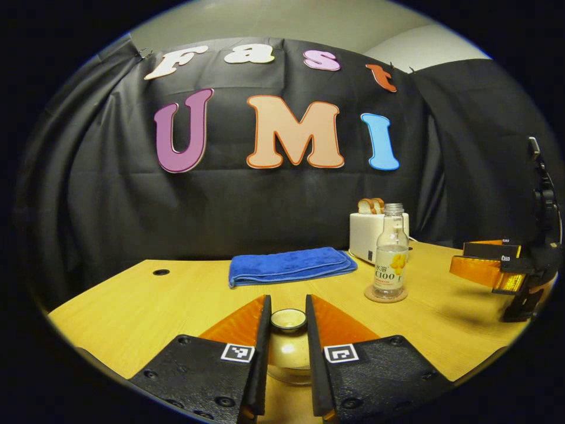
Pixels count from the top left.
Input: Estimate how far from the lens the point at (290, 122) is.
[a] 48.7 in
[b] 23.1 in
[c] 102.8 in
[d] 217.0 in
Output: b
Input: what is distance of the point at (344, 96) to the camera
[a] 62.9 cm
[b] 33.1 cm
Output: a
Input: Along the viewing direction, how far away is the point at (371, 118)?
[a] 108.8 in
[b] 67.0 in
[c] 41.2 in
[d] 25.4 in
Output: d
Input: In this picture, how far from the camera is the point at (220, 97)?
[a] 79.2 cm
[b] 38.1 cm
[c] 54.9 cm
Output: c
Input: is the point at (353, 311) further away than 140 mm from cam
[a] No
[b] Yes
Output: b
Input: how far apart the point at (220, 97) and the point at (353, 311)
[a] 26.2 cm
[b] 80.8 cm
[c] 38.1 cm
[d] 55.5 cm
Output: b
